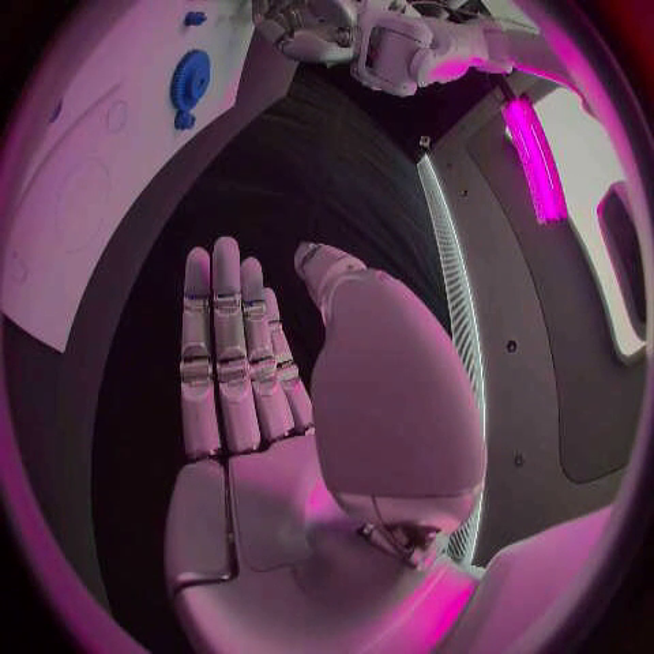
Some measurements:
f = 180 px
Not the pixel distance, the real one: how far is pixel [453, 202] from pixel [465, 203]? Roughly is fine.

16 centimeters

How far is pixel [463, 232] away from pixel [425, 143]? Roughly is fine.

156 centimeters

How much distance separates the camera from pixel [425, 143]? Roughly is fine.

186 centimeters

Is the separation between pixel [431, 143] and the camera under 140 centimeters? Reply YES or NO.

NO

